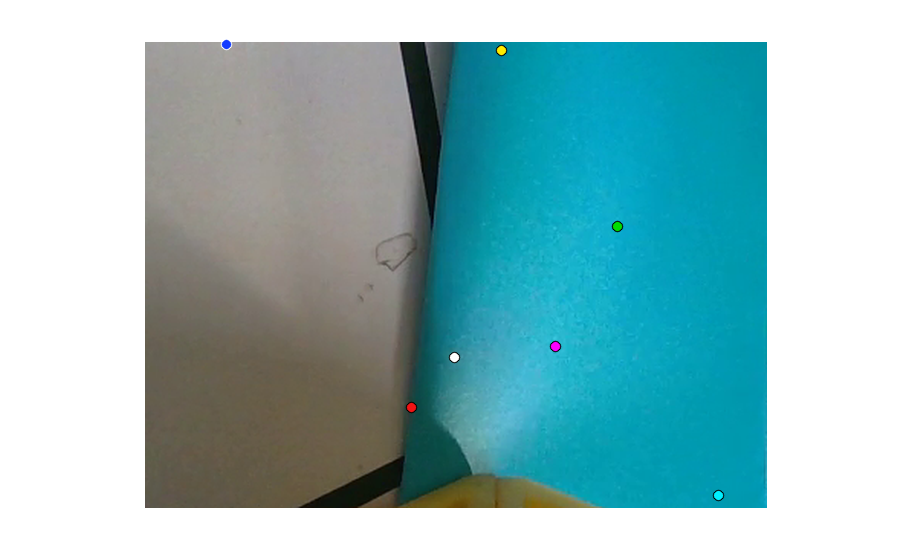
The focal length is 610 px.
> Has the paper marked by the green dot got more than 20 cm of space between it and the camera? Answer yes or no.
No.
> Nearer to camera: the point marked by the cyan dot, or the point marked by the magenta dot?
The point marked by the magenta dot.
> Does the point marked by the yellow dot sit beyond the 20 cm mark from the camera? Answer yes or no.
No.
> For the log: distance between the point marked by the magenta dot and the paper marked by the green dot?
About 2.5 cm.
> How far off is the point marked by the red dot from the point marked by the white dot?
About 0.9 cm.
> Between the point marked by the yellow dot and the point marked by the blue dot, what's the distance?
About 3.8 cm.
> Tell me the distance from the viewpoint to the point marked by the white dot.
About 8.7 cm.
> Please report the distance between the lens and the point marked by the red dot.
About 8.4 cm.
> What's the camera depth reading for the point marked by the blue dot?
About 6.7 cm.
